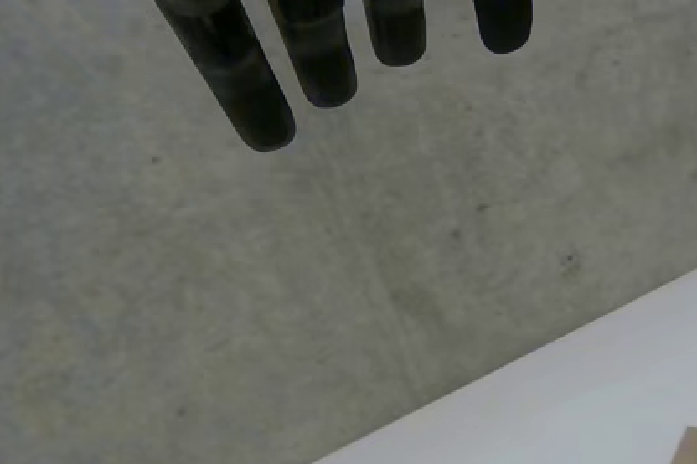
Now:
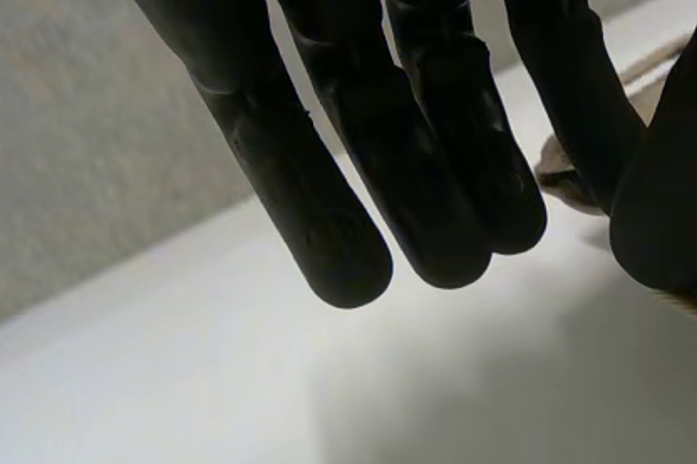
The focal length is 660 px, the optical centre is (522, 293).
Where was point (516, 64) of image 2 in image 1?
[468, 382]
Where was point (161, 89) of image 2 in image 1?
[143, 419]
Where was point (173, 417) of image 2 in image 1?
out of view
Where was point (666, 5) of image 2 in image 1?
[597, 336]
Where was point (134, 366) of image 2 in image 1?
out of view
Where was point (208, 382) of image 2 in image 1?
out of view
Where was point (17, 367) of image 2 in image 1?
out of view
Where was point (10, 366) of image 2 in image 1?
out of view
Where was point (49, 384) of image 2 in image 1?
out of view
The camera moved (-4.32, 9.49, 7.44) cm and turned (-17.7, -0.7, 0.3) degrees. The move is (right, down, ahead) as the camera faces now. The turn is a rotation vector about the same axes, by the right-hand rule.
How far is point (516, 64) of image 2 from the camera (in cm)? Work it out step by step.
Same point in image 1: (468, 382)
Lens distortion: small
Corrected for the turn = (468, 382) rotated by (17.7, 0.7, -0.3) degrees = (476, 177)
Disparity in y = 177 − 64 = 113 px
Pixels from centre = 177 − 293 = -116 px
Depth = (focal length × move down − pixels from centre × move ahead) / disparity = (660 × 9.49 − (-116) × 7.44) / 113 = (6263.4 − (-863.04)) / 113 = 7126.44 / 113 = 63.1 cm
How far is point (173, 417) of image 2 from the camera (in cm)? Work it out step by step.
Same point in image 1: out of view, so can't triangulate
Estimated depth ≈ 25.5 cm
